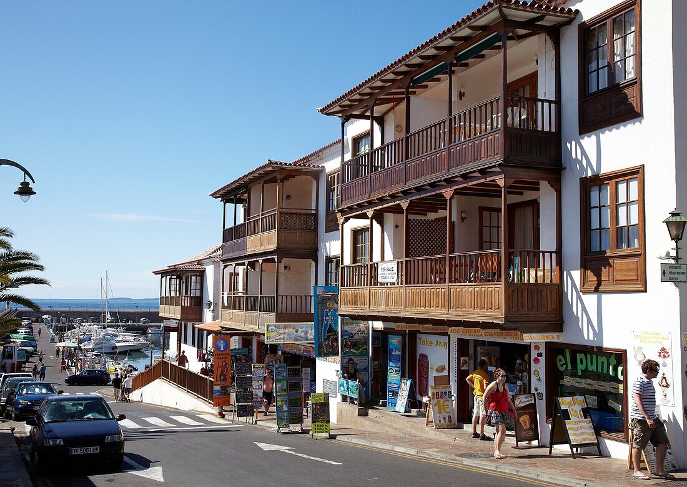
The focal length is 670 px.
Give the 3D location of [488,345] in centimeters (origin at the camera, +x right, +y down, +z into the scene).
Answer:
(387, 272, 1800)

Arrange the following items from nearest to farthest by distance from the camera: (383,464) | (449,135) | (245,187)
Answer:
(383,464)
(449,135)
(245,187)

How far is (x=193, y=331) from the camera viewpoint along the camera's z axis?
4522 cm

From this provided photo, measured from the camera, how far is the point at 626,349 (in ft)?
42.9

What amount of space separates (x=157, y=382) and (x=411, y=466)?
90.6 feet

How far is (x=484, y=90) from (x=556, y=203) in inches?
242

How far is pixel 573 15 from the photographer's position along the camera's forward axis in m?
14.6

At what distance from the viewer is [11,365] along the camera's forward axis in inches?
2203

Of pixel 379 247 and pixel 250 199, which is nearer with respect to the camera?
pixel 379 247

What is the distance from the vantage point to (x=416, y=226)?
2122cm

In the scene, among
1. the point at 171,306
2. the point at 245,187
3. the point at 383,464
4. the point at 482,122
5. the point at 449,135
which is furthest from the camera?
the point at 171,306

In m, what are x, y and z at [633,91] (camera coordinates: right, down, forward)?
(5.74, -3.00, 13.31)

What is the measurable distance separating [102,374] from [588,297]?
52.4 m

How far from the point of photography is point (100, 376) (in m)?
57.7

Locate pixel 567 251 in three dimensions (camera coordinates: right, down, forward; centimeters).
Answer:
(487, 16, 1463)

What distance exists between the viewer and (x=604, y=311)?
13617 mm

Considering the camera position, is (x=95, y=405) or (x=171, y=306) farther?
(x=171, y=306)

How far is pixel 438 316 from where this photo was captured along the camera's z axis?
53.2 ft

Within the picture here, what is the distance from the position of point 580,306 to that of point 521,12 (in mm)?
6373

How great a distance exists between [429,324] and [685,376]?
7.05 meters

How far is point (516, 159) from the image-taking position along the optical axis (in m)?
14.6

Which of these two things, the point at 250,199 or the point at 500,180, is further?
the point at 250,199

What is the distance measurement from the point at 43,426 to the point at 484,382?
374 inches
